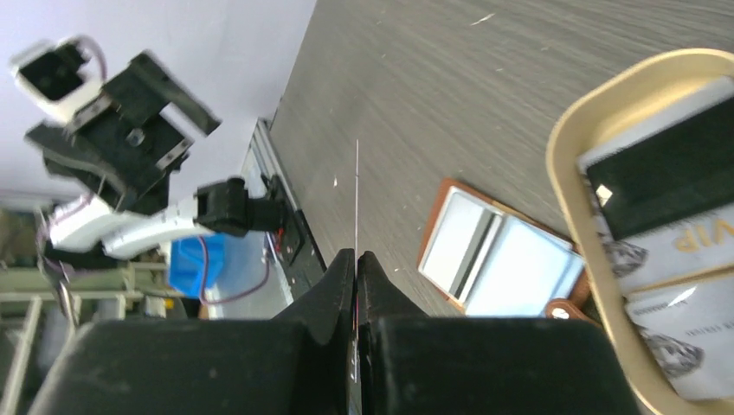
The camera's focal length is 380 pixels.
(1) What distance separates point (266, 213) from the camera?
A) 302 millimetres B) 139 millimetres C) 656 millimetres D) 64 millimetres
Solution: C)
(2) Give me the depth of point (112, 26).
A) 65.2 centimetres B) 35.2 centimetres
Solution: A)
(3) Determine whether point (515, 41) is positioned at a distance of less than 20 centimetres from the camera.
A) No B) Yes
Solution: A)
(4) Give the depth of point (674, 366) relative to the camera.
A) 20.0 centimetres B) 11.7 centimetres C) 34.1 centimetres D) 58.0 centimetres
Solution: A)
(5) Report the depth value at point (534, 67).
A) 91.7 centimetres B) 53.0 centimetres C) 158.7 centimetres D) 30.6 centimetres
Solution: D)
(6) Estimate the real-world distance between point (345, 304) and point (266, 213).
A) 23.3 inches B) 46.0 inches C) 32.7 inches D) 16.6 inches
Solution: A)
